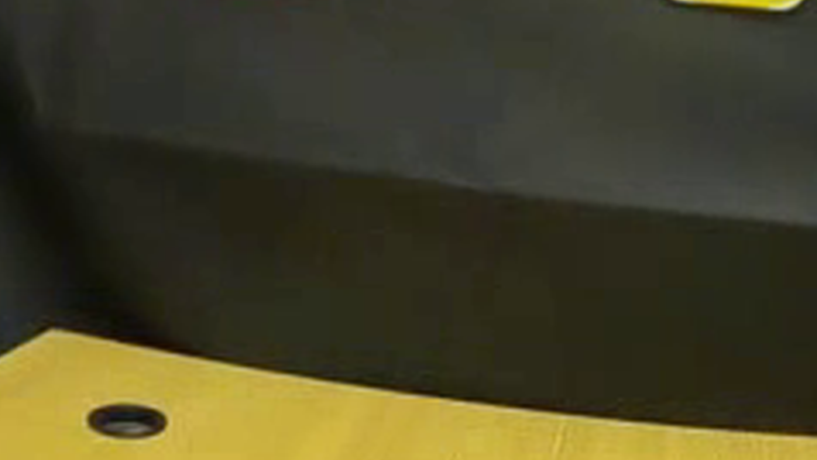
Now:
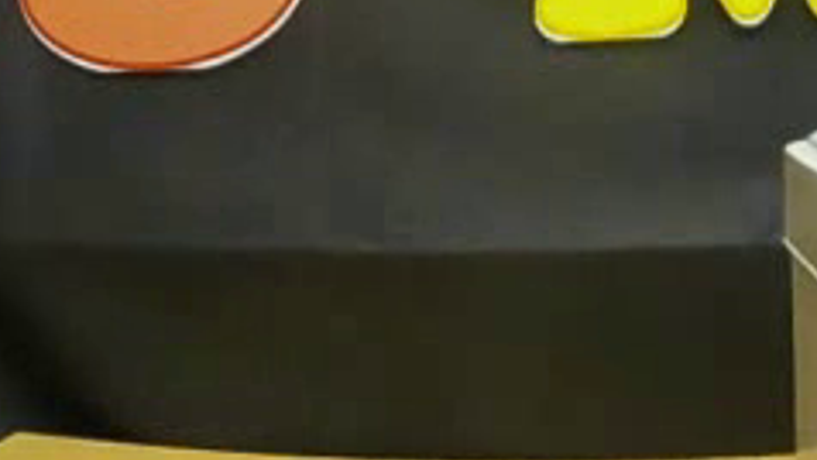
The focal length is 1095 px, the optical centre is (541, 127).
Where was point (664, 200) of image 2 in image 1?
[757, 173]
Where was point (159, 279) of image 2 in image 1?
[228, 191]
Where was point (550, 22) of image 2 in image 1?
out of view
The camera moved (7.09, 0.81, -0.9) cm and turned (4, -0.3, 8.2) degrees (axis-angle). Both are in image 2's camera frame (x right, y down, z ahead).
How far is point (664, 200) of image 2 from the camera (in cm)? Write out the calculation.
In image 1: (757, 173)
Lens distortion: too large to triangulate
Estimated depth ≈ 70.8 cm
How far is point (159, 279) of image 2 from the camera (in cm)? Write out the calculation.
In image 1: (228, 191)
Lens distortion: too large to triangulate
Estimated depth ≈ 74.0 cm
